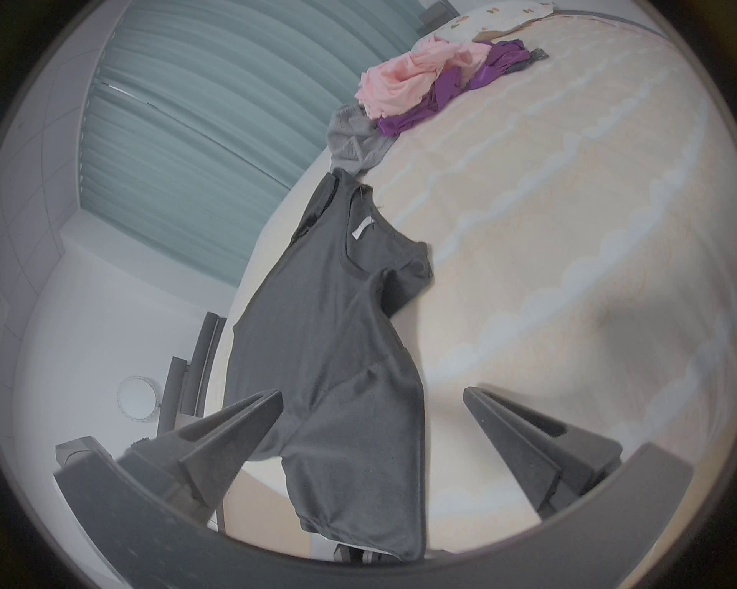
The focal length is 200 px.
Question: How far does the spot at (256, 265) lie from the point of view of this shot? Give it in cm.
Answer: Roughly 79.3 centimeters.

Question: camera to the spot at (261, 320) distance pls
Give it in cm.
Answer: Roughly 40.0 centimeters.

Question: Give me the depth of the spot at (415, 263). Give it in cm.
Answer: Roughly 15.5 centimeters.

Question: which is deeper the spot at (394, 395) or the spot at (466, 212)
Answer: The spot at (466, 212).

